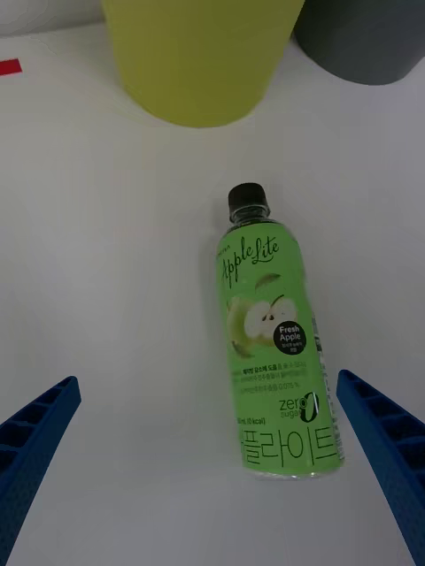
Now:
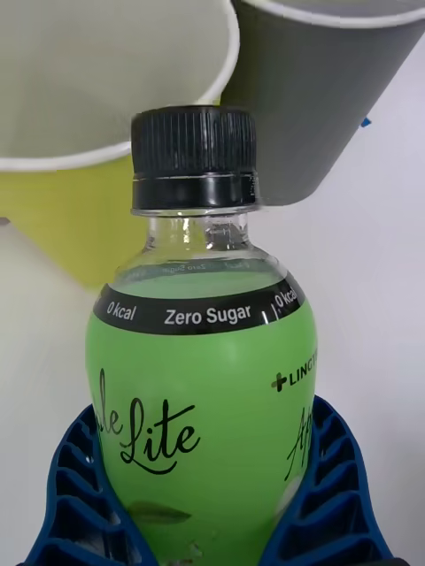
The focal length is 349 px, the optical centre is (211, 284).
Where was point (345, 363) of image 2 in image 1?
[411, 243]
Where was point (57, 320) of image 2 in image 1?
[108, 131]
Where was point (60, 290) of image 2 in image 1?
[116, 104]
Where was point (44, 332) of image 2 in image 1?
[91, 139]
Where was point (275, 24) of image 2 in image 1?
out of view
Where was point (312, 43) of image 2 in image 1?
out of view
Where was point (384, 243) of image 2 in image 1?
out of view
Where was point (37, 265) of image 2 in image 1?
[95, 75]
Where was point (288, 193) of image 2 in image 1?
[380, 63]
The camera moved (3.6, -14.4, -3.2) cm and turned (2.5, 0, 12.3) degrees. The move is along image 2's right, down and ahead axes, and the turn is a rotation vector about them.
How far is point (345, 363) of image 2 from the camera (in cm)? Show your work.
In image 1: (411, 243)
Lens distortion: small
With the camera's turn undone = (411, 243) rotated by (-2.5, 0, -12.3) degrees = (398, 217)
Disparity in y = 217 − 363 = -146 px
Pixels from centre = 217 − 284 = -67 px
Depth = (focal length × move down − pixels from centre × move ahead) / disparity = (349 × (-14.4) − (-67) × (-3.2)) / (-146) = (-5025.6 − 214.4) / (-146) = -5240 / (-146) = 35.9 cm
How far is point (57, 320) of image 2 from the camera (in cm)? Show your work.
In image 1: (108, 131)
Lens distortion: small
With the camera's turn undone = (108, 131) rotated by (-2.5, 0, -12.3) degrees = (82, 174)
Disparity in y = 174 − 320 = -146 px
Pixels from centre = 174 − 284 = -110 px
Depth = (focal length × move down − pixels from centre × move ahead) / disparity = (349 × (-14.4) − (-110) × (-3.2)) / (-146) = (-5025.6 − 352) / (-146) = -5377.6 / (-146) = 36.8 cm
